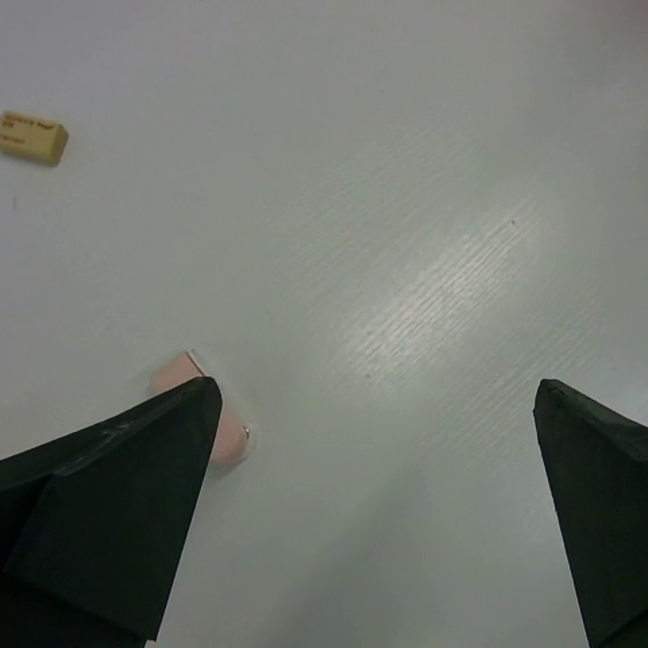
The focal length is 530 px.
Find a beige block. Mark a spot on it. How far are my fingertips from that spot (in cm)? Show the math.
Where the fingertips would meet: pixel (374, 389), depth ≈ 14.9 cm
Beige block: pixel (31, 135), depth ≈ 29.8 cm
Forward = object depth - fingertip depth = 29.8 - 14.9 = 14.9 cm
Right of the fingertips ≈ -20.2 cm
Down from the fingertips ≈ -12.8 cm
Straight-line distance = √(forward² + right² + down²) = √(14.9² + (-20.2)² + (-12.8)²) = 28.2 cm
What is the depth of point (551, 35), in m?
0.370
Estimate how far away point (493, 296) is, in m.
0.326
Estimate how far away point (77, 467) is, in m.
0.085
